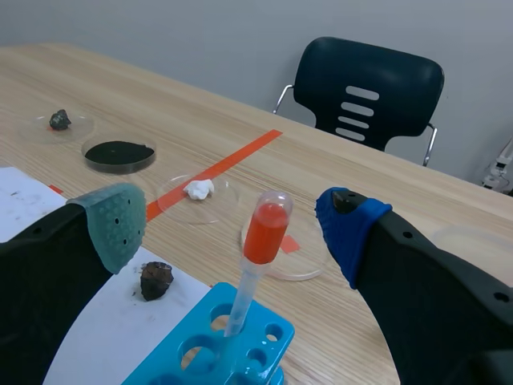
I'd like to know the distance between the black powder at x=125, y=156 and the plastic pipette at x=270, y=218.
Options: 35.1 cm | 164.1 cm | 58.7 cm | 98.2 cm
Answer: 35.1 cm
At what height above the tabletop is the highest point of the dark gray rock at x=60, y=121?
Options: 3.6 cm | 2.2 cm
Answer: 2.2 cm
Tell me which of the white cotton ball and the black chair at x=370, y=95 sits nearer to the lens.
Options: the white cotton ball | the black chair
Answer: the white cotton ball
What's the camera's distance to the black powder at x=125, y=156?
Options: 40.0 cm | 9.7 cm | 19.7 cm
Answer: 40.0 cm
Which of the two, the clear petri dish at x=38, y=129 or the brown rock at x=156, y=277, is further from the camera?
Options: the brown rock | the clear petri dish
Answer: the clear petri dish
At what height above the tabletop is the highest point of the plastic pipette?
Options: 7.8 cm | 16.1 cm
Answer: 16.1 cm
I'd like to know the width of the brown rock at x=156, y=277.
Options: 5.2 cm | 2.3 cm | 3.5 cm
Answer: 2.3 cm
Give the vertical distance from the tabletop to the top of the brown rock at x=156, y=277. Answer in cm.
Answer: 2.0 cm
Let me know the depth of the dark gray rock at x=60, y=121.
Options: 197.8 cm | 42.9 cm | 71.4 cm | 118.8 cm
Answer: 42.9 cm
